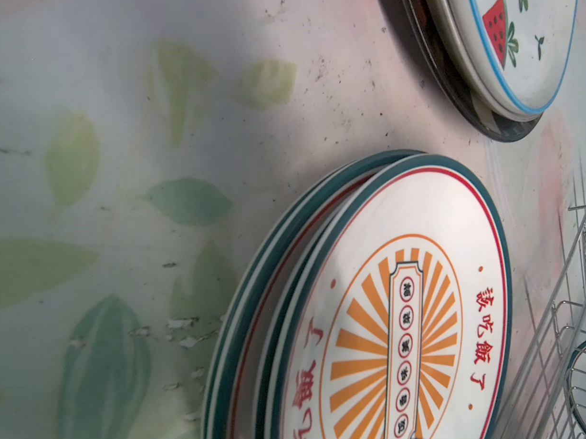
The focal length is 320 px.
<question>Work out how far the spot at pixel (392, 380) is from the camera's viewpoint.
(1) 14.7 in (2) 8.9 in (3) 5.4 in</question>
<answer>(3)</answer>
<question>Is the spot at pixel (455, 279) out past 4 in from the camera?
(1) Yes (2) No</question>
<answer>(1)</answer>
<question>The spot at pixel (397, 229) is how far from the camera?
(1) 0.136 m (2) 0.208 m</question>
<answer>(1)</answer>
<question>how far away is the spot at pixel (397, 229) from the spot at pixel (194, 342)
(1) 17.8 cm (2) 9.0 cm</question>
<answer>(2)</answer>
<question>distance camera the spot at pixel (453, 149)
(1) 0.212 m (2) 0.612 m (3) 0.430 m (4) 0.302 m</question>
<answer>(1)</answer>
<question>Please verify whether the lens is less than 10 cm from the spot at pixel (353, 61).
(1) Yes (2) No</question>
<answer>(2)</answer>
